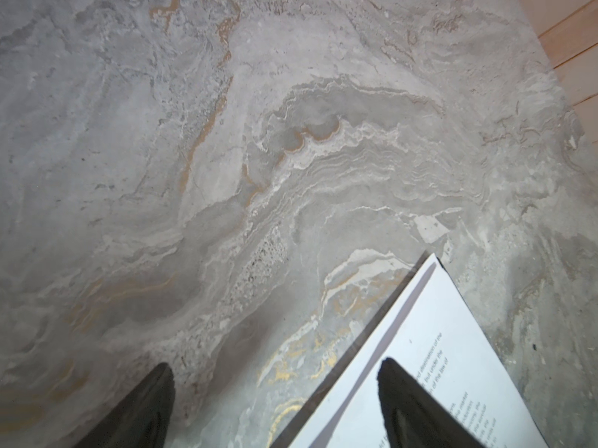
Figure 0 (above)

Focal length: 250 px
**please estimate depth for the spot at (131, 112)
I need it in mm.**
108 mm

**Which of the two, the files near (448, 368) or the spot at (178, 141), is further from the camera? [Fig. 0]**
the files near (448, 368)

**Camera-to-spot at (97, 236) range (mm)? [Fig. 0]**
92 mm

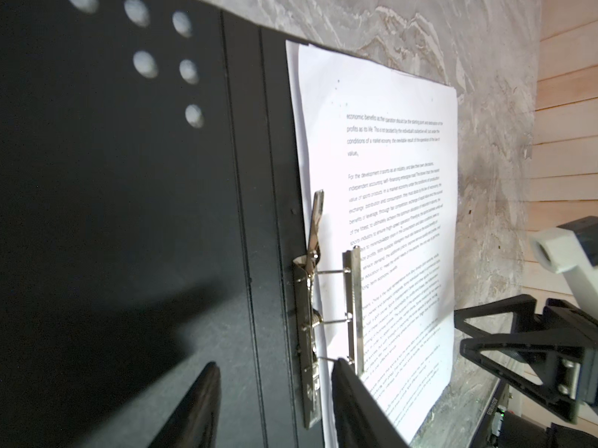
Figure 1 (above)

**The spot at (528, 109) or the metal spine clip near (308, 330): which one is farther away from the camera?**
the spot at (528, 109)

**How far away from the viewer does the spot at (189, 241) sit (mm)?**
97 mm

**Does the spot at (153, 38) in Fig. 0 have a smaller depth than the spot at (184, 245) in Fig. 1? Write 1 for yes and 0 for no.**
0

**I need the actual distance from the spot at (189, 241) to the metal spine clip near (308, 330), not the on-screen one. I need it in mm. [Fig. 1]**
78 mm

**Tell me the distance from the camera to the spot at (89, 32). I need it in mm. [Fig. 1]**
73 mm

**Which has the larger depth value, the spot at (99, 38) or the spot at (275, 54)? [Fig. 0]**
the spot at (275, 54)

